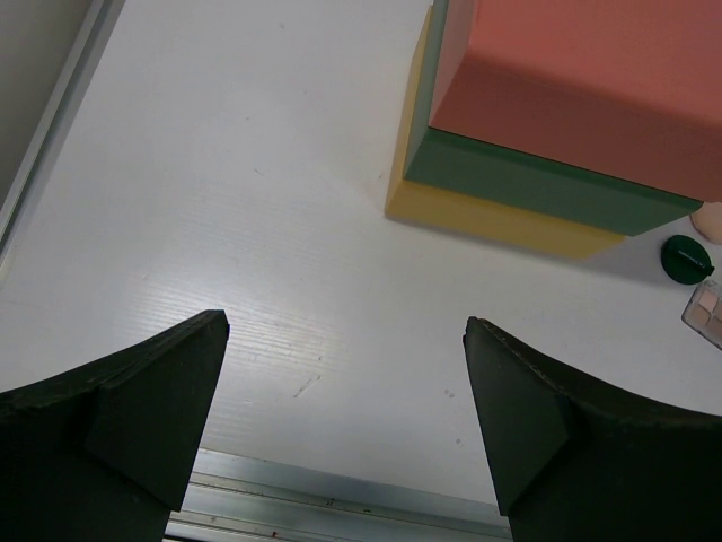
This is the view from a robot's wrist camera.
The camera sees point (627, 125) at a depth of 0.234 meters.
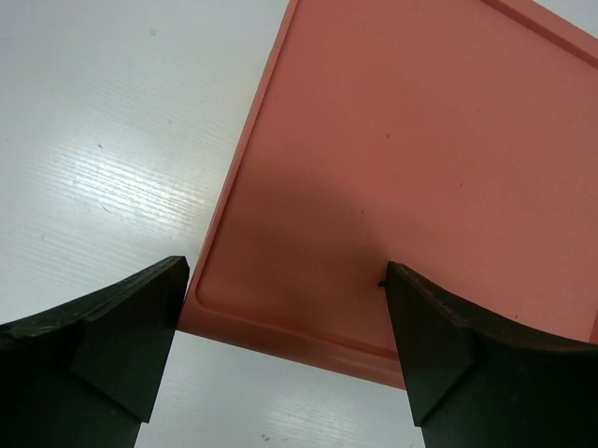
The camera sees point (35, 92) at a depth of 0.310 meters.
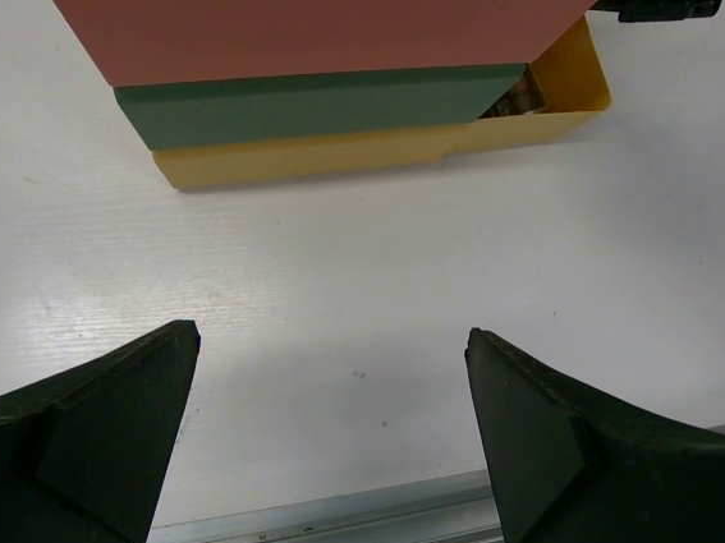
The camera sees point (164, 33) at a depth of 0.176 meters.
